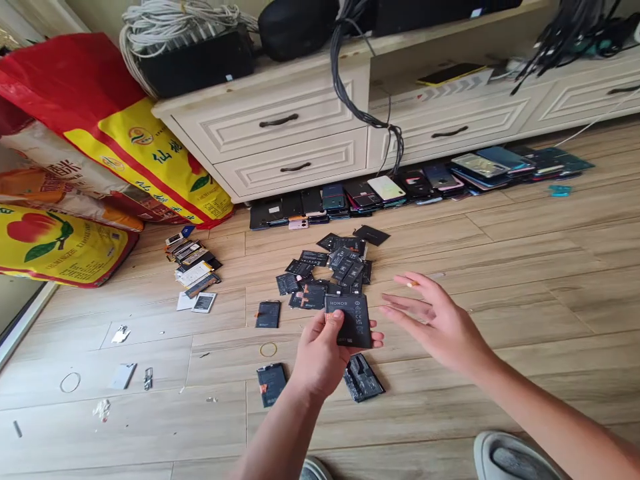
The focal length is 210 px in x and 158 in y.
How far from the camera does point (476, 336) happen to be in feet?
0.835

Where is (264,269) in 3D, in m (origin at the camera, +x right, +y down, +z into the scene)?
(-0.182, 0.127, 0.663)

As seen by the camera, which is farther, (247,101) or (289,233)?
(289,233)

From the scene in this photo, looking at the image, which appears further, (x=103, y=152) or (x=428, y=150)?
(x=428, y=150)

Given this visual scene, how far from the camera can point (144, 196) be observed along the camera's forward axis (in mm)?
737

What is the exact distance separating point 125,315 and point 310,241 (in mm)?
725

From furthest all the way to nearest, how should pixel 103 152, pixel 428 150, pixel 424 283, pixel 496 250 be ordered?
1. pixel 428 150
2. pixel 496 250
3. pixel 103 152
4. pixel 424 283

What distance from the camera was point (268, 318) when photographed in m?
0.571

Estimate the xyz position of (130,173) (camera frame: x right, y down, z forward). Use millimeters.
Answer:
(-560, -260, 560)

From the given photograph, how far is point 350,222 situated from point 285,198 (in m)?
0.288

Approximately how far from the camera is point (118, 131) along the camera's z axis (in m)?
0.449

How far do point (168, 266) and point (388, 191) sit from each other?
90.8 cm

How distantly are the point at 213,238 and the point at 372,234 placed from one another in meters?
0.609

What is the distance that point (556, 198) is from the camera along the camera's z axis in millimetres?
737

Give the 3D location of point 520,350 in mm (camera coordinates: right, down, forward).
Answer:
(434, 318, 498)

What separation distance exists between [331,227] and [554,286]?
59.9 cm

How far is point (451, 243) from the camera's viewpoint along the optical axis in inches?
25.80

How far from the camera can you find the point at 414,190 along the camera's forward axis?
0.740 metres

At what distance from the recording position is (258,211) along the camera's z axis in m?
0.803

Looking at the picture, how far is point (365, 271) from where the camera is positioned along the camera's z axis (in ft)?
1.999

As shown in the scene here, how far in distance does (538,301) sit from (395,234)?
0.382m

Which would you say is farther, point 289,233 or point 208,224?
point 208,224

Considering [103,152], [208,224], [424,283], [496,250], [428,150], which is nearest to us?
[424,283]
